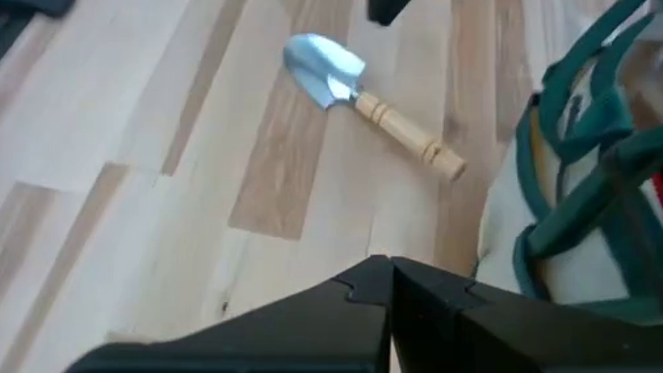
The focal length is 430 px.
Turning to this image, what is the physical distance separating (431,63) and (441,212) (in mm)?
139

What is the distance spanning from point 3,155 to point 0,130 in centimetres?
2.0

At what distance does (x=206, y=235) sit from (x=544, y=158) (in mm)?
194

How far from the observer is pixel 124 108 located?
0.989ft

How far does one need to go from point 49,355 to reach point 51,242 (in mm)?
64

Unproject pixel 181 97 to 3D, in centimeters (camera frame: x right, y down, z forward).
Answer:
(-10.7, -6.3, 31.2)

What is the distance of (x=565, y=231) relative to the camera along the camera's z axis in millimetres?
154

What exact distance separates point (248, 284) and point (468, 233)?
0.487 ft

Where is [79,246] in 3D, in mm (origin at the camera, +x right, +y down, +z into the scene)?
(-147, 35, 252)

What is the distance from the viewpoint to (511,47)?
15.00 inches

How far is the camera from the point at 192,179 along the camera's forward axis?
0.281 metres

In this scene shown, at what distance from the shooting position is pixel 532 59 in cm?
37.8

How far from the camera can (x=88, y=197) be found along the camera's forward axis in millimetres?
267

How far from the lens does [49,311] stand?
23.3 cm

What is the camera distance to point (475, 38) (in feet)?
1.249

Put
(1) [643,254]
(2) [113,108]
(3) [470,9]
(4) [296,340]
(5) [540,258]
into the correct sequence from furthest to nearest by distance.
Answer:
(3) [470,9] > (2) [113,108] > (5) [540,258] > (1) [643,254] > (4) [296,340]

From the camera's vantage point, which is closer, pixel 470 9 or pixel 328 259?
pixel 328 259

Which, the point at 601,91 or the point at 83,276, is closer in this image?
the point at 601,91

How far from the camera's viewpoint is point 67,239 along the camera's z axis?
9.96 inches

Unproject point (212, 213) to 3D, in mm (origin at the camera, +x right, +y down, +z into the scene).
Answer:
(-75, 17, 272)

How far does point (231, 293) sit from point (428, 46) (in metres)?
0.261

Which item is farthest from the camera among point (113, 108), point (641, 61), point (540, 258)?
point (113, 108)

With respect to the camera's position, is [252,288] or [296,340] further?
[252,288]
